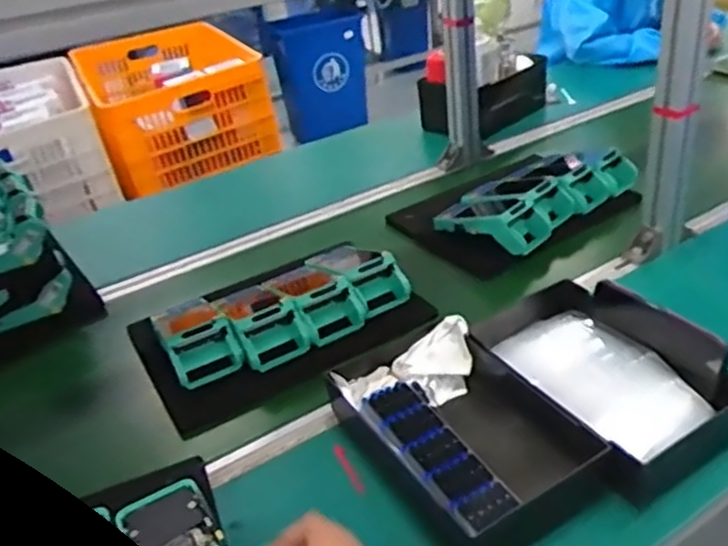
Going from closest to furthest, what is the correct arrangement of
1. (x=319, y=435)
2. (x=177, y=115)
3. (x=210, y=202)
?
(x=319, y=435)
(x=210, y=202)
(x=177, y=115)

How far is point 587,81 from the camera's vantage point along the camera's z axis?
170.3 centimetres

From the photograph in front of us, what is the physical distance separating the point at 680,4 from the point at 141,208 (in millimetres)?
953

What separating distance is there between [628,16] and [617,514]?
1.454m

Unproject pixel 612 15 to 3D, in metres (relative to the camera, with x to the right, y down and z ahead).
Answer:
(0.629, -0.653, 1.712)

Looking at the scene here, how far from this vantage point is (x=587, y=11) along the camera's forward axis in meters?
1.712

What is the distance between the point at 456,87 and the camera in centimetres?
120.6

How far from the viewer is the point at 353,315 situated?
882 mm

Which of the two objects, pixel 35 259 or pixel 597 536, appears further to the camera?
pixel 35 259

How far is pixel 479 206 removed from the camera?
1102 mm

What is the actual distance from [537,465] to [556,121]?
0.961 m

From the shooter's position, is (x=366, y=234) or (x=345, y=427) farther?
(x=366, y=234)

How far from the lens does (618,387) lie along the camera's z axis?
69.1 cm

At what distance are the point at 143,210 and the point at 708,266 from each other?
960mm

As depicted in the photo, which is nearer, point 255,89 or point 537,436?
point 537,436

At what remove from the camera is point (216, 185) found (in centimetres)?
137.0

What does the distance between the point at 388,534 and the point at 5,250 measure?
2.039ft

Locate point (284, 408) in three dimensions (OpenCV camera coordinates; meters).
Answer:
(-0.088, 0.152, 0.779)

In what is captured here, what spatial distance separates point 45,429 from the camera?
0.781 meters

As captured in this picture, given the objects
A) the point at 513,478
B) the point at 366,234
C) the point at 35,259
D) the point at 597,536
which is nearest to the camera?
the point at 597,536

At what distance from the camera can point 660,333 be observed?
2.488 ft

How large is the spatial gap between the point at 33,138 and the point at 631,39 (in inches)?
56.01

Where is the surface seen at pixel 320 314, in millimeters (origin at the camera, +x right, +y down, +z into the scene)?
(-54, 52, 864)
